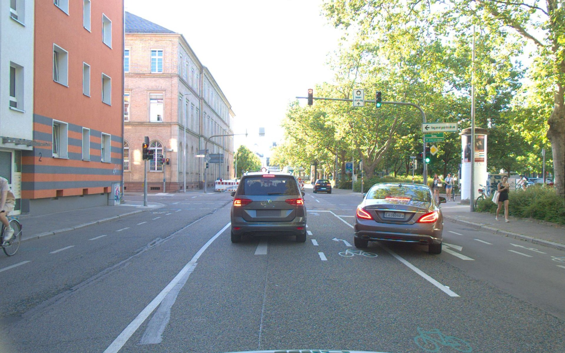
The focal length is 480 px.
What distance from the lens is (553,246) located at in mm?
11852

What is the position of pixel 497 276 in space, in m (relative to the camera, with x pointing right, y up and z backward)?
(3.40, -1.58, -7.66)

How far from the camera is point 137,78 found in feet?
140

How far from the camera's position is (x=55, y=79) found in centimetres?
1842

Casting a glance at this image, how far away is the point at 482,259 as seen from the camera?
9417mm

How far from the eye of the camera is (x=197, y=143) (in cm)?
5386

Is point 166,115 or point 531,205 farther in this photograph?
point 166,115

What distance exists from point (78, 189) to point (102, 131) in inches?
150

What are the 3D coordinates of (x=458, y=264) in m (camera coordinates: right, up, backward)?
(3.13, -1.58, -8.69)

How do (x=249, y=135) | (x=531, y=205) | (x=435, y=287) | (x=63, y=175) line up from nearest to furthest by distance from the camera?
(x=435, y=287), (x=531, y=205), (x=63, y=175), (x=249, y=135)

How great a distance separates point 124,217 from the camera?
18812 mm

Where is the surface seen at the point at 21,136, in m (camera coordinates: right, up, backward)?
(-8.77, 1.16, -15.67)

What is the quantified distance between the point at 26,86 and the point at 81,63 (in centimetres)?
469

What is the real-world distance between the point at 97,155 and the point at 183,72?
80.8 ft

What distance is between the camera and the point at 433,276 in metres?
7.54

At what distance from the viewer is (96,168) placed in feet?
72.3

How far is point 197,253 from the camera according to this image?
9.74m

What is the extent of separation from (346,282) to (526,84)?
1197 cm

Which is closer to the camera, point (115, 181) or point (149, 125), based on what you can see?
point (115, 181)

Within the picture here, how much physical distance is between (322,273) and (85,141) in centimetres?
1702

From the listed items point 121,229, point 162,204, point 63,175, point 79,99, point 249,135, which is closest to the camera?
point 121,229

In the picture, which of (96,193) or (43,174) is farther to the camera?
(96,193)

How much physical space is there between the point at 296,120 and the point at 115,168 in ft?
151
